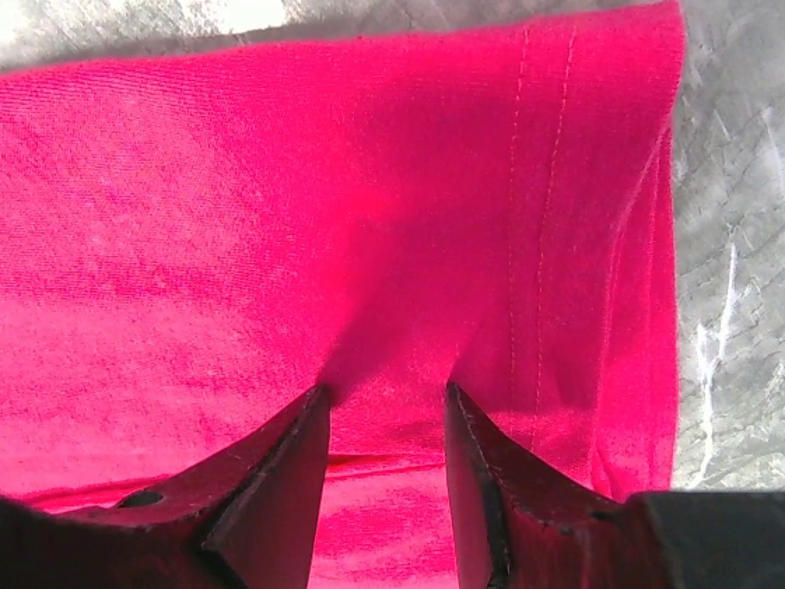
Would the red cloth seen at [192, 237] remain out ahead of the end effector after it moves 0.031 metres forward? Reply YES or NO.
NO
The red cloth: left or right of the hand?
left
